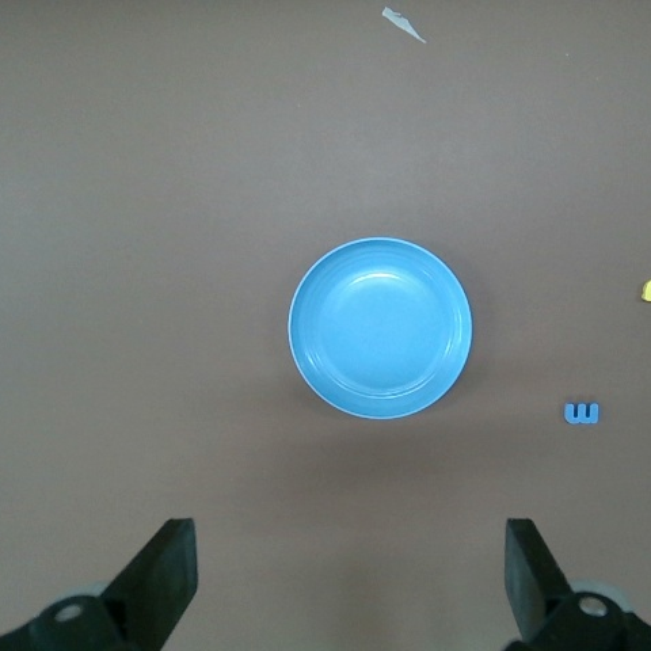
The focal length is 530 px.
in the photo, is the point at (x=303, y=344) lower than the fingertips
No.
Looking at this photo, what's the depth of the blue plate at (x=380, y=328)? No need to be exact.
59 cm.
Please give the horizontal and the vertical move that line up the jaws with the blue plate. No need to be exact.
Right by 0 cm, then up by 3 cm.
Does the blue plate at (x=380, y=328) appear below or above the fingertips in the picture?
Above.
